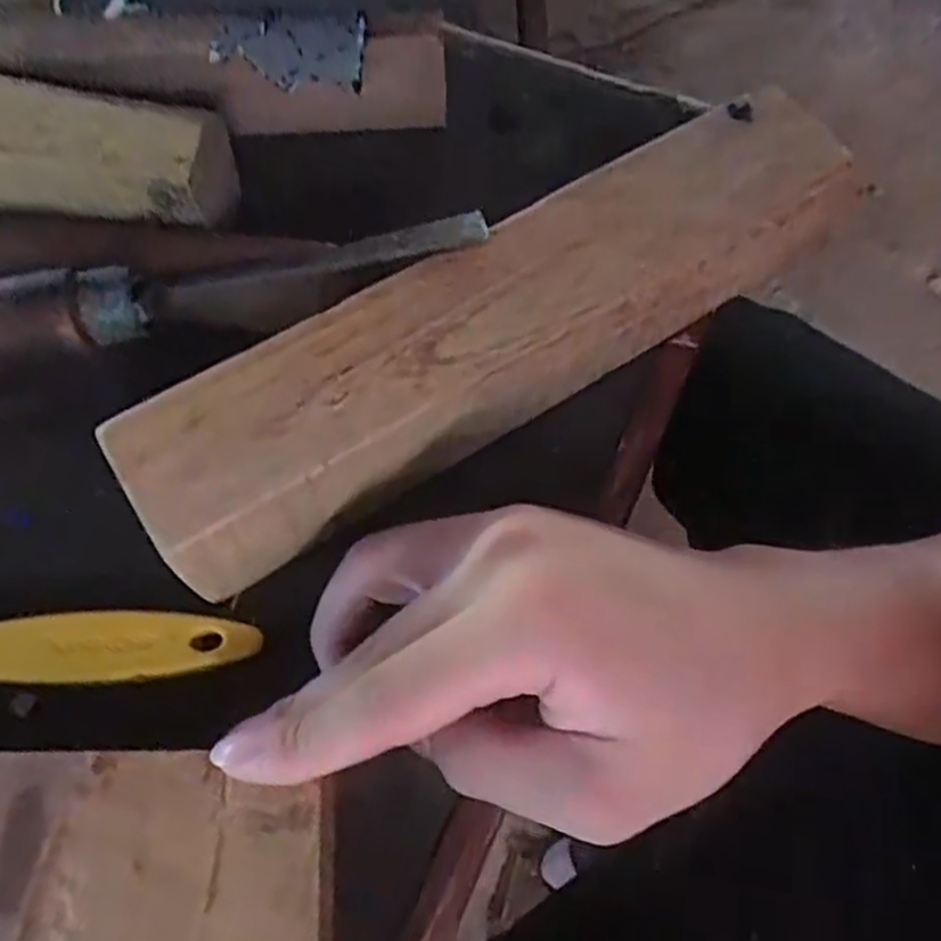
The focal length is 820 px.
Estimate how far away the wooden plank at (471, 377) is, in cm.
25.4
